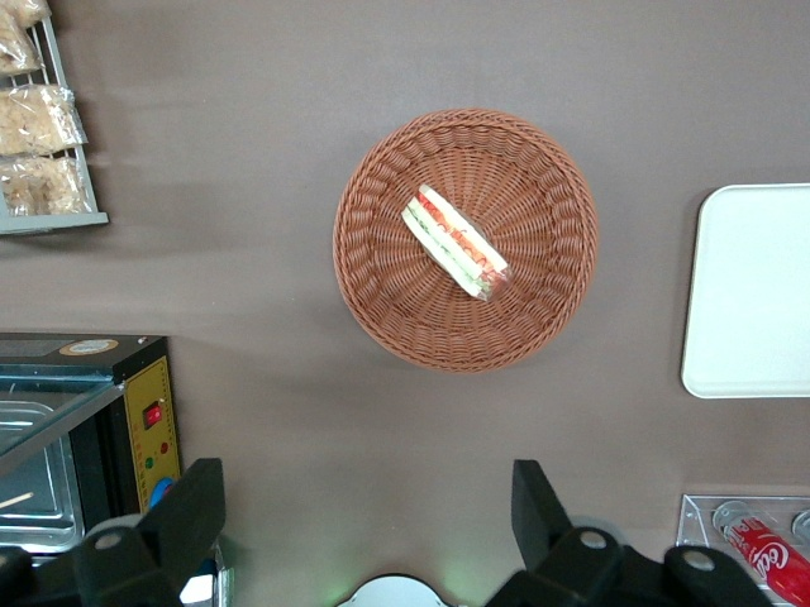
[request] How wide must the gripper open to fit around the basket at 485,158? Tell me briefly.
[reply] roughly 28.8 cm
